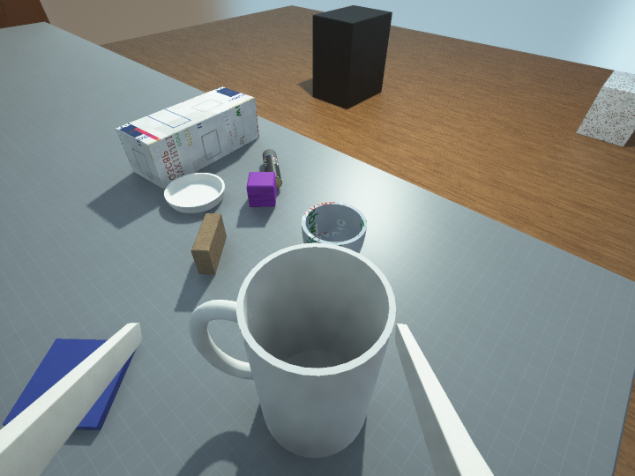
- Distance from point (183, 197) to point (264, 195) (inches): 4
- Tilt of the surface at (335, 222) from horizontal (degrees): 82
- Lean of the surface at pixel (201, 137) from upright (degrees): 0
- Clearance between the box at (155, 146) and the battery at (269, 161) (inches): 2
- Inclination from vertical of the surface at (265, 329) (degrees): 0
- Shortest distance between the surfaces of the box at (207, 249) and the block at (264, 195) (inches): 2
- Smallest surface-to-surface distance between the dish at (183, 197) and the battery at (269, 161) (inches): 2
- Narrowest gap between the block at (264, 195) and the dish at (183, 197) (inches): 1
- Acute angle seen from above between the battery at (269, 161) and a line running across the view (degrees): 79
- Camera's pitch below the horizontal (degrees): 44
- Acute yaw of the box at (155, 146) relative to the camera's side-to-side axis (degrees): 53
